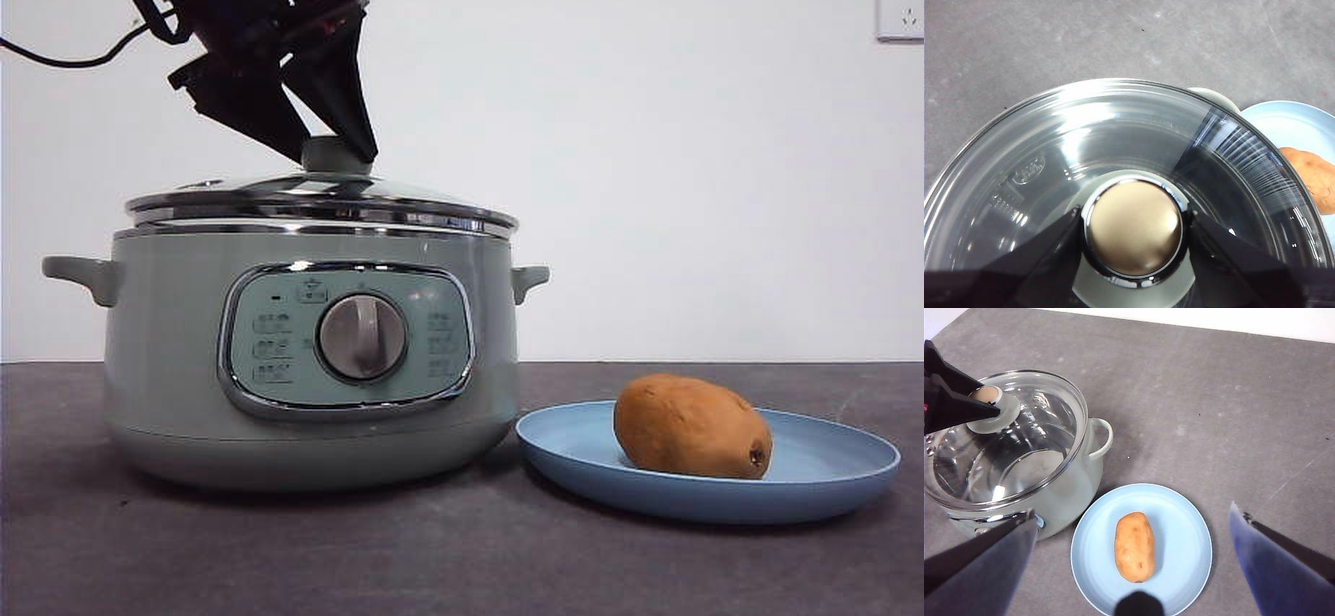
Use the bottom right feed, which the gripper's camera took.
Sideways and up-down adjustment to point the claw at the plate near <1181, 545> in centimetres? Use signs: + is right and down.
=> 6.9, 19.8
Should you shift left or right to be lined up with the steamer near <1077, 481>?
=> left
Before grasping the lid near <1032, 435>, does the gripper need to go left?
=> Yep
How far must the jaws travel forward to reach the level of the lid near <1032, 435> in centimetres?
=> 38.2
